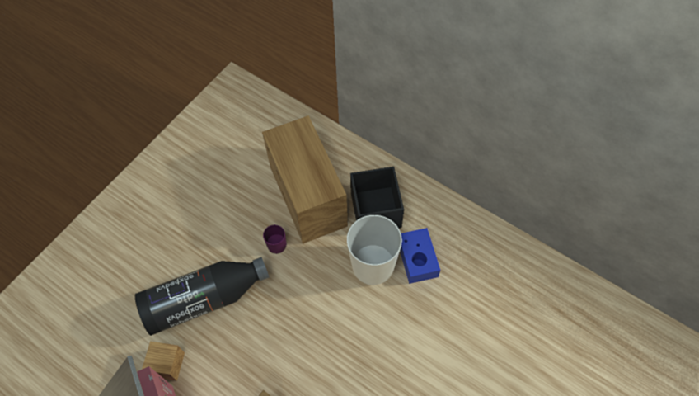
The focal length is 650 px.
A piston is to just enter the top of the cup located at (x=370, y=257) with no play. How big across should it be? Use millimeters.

67 millimeters

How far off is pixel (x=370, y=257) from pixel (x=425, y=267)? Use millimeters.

80 millimeters

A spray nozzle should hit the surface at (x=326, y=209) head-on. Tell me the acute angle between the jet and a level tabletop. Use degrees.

0 degrees

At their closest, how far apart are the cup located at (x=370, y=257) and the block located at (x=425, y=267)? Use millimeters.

10 millimeters

